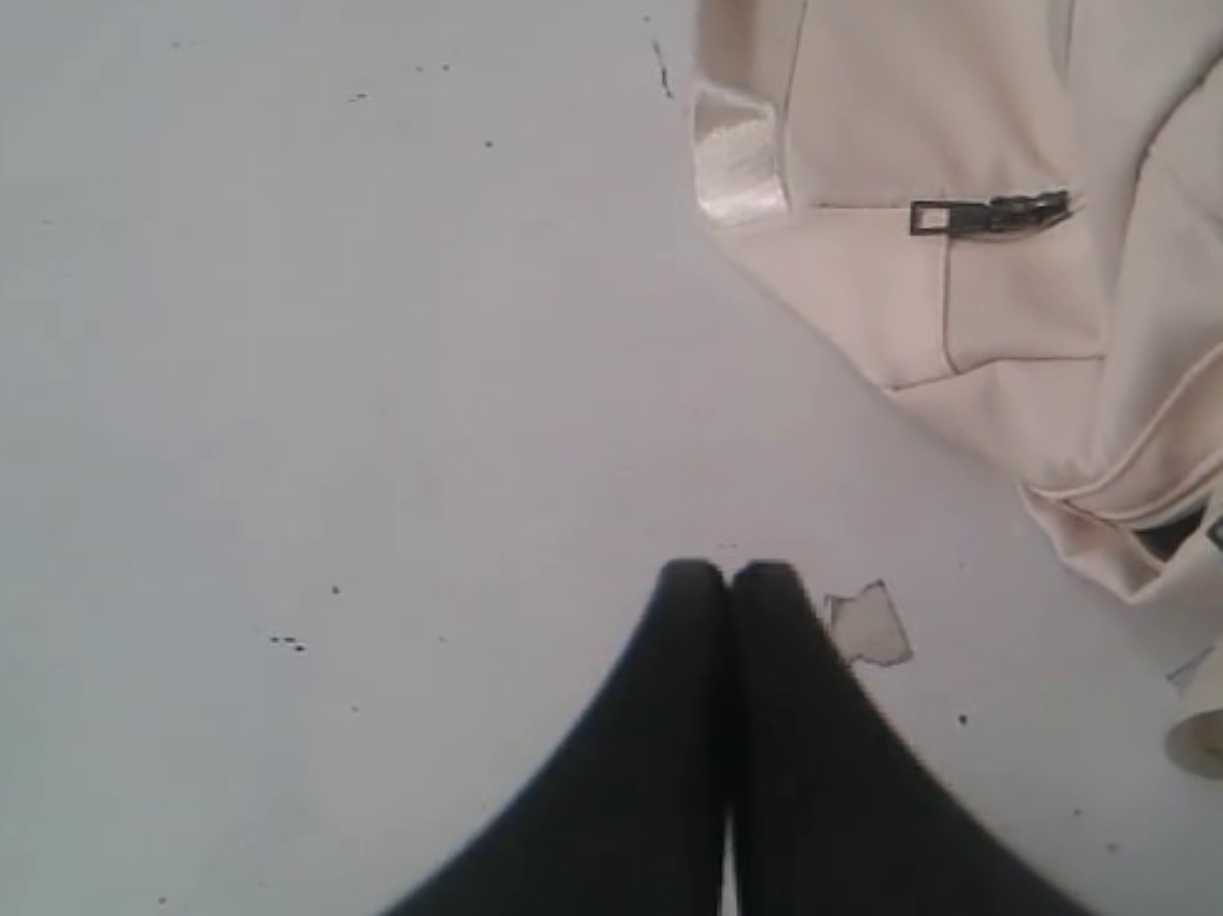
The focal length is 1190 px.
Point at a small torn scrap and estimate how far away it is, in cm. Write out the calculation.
Pixel: (862, 626)
Edges: (857, 596), (876, 662)
Apparent size = √((876 − 857)² + (662 − 596)²) = 69 px
Physical size ≈ 1.4 cm
Distance from the camera = focal length × physical size / apparent size = 1190 × 1.4 / 69 = 24.1 cm
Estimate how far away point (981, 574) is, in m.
0.27
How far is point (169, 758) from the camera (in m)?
0.24
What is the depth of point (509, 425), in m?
0.28
